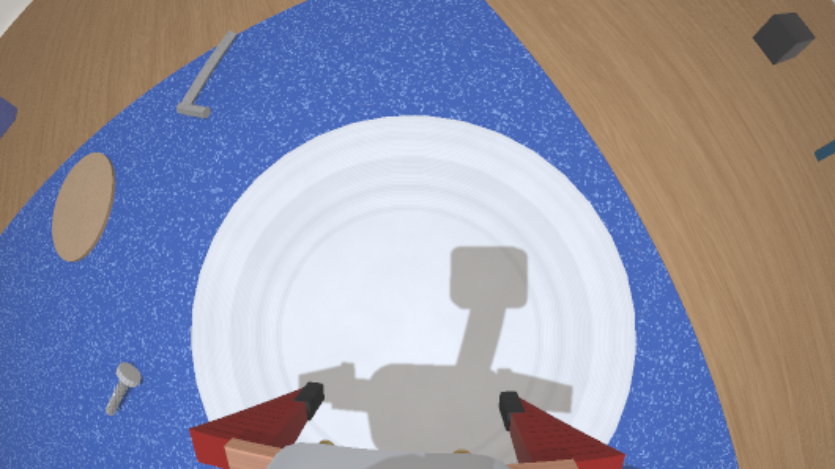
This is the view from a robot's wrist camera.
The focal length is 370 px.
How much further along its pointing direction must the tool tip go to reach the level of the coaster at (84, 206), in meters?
0.077

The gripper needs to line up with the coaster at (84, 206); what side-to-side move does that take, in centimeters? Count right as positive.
-29.4

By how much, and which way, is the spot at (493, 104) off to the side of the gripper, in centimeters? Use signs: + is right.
4.8

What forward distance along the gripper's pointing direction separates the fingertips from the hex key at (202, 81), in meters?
0.103

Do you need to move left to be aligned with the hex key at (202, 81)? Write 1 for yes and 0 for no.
1

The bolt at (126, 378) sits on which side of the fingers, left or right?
left

